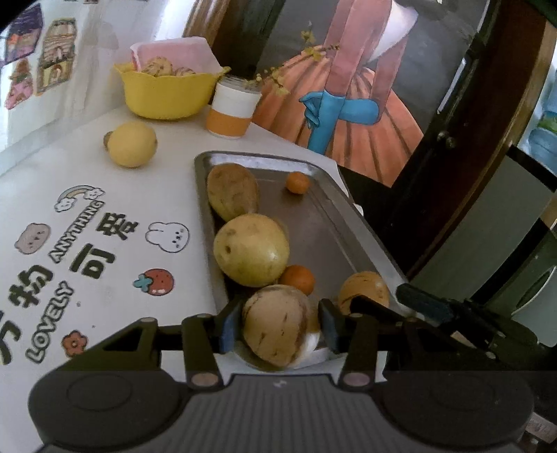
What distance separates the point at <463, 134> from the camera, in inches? 26.5 in
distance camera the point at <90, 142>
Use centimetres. 27.4 cm
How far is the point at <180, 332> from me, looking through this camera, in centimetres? 9.1 cm
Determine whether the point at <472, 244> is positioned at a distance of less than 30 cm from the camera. no
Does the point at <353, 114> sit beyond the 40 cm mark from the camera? yes
